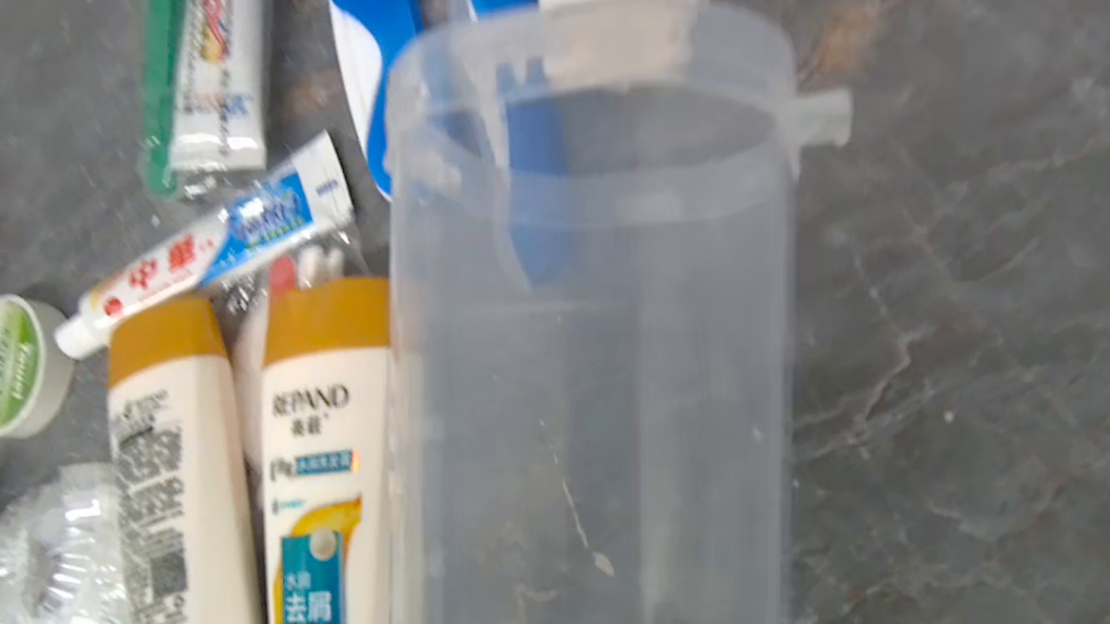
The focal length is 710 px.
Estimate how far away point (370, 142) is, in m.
0.210
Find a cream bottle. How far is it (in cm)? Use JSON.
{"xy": [326, 324], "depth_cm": 18.3}
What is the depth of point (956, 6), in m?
0.165
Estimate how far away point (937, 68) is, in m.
0.164
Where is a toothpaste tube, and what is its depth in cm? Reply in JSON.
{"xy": [291, 210], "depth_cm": 21.6}
